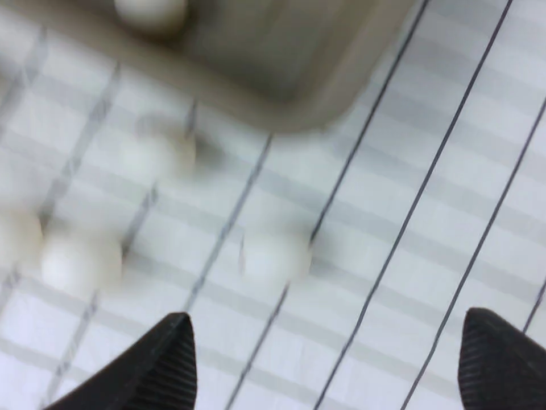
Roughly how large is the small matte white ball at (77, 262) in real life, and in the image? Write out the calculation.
Real size ≈ 4.4 cm
Edge pixels: (42, 255), (121, 271)
Apparent size = √((121 - 42)² + (271 - 255)²) = 81 px
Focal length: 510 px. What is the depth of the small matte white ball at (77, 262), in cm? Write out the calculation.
Distance = focal length · real size / apparent size = 510 · 4.4 / 81 = 27.7 cm
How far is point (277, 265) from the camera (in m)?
0.294
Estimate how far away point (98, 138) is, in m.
0.296
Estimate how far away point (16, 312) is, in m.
0.293
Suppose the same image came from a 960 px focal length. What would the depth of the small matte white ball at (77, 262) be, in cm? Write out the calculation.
Distance = focal length · real size / apparent size = 960 · 4.4 / 81 = 52.1 cm
